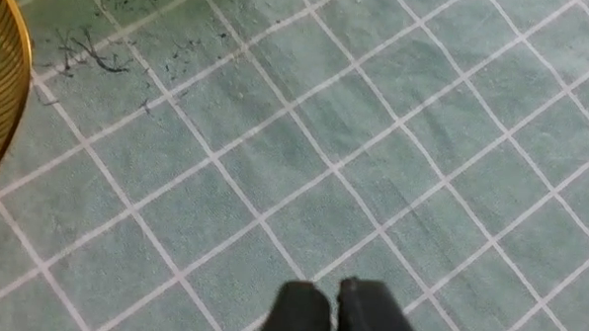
**Question:** Depth to the point at [291, 76], please. (in cm)
**Answer:** 47 cm

**Question:** Can you tell if the point at [146, 1] is more than 20 cm away from the camera? (Y/N)
**Answer:** Y

**Question:** How far away does the point at [102, 50] sit from the point where this was shot in cm?
**Answer:** 45 cm

**Question:** Give me the range from the camera to the point at [106, 290]. (in cm)
**Answer:** 42 cm

